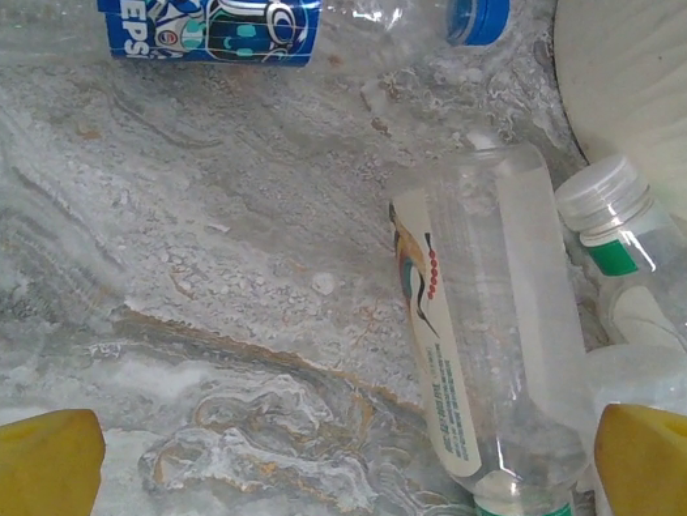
Estimate how far from the lens pixel (368, 203) is. Report lengths in centimetres. A rough figure will do. Just the number. 25
the depth at the whitish cap seen at (602, 192) (centimetres)? A rough figure will do. Just the number. 24
Camera-to-pixel (21, 472) range (centimetres)? A rough figure will do. Just the number. 7
What distance is pixel (682, 430) from the camera at (centimetres)? A rough figure will do. Just the number. 8
